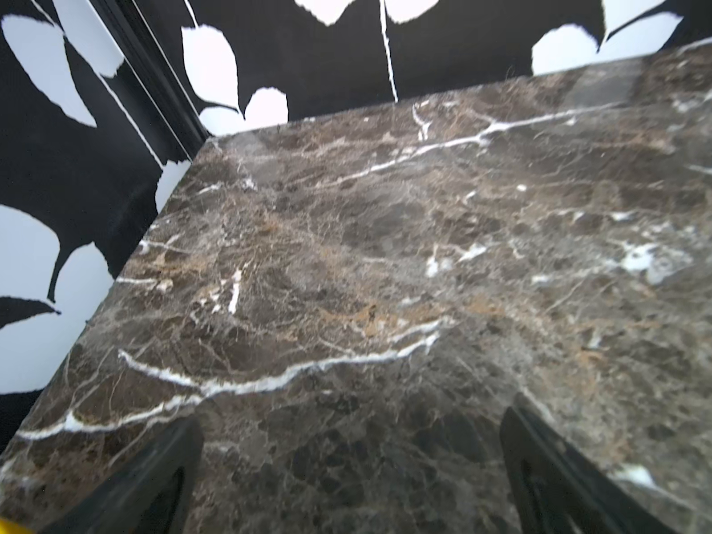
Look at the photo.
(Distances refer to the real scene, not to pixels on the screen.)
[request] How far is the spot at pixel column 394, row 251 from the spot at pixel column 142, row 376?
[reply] 19.3 cm
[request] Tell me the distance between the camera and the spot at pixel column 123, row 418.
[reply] 18.4 cm
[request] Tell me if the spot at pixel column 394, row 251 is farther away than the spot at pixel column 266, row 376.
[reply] yes
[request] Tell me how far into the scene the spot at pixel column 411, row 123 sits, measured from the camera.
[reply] 31.9 cm
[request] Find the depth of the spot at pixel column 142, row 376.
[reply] 19.9 cm
